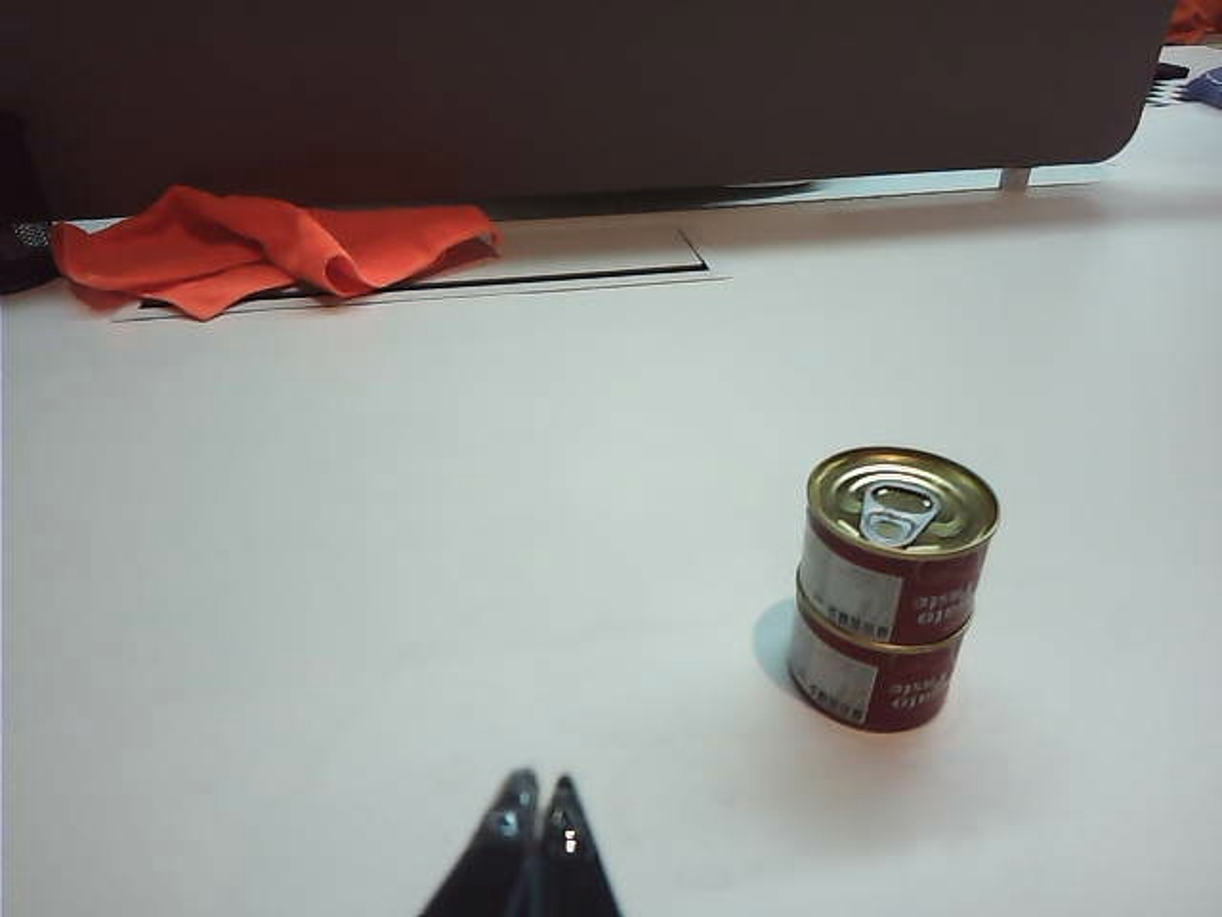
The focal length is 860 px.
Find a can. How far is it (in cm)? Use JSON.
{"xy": [902, 524], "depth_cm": 24.5}
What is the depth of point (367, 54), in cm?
61.1
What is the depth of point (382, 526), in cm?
36.7
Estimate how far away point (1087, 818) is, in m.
0.250
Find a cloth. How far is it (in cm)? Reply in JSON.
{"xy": [201, 249], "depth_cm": 61.8}
